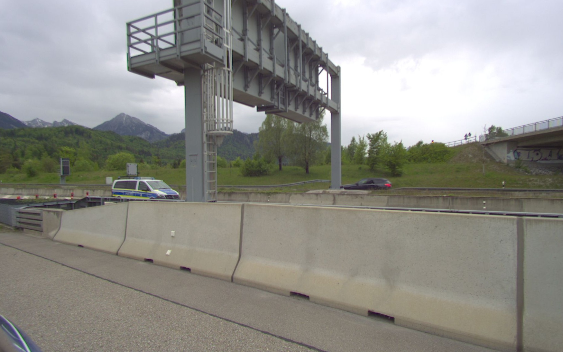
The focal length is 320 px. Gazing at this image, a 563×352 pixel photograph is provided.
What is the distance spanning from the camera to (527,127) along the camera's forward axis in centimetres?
4708

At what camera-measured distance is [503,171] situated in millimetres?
48622

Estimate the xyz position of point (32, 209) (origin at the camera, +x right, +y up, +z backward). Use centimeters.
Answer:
(-846, -110, -1074)

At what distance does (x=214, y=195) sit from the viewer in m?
9.63

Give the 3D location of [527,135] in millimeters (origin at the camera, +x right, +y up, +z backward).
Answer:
(35209, 5567, -46659)

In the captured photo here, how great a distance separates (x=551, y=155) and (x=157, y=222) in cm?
6238

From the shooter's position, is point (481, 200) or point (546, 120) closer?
point (481, 200)

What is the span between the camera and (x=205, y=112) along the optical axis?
928cm

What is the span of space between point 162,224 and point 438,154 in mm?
60307

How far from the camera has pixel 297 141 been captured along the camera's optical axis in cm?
5043

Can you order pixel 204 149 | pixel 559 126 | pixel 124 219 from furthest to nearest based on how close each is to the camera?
pixel 559 126
pixel 204 149
pixel 124 219

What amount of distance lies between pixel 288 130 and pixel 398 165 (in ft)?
58.1

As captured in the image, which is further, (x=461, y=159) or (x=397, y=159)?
(x=461, y=159)

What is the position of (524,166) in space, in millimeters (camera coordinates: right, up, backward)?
(35197, 1271, -47119)

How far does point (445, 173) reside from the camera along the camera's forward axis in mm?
50884

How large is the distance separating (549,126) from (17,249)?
5496 centimetres

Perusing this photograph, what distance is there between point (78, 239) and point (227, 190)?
65.4 ft

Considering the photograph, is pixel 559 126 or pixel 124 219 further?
pixel 559 126

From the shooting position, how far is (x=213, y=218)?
5380mm

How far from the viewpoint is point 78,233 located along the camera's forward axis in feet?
26.9

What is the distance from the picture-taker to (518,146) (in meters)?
52.3

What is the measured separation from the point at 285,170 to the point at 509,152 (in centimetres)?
3713

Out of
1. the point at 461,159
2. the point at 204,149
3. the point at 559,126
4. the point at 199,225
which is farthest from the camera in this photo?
the point at 461,159
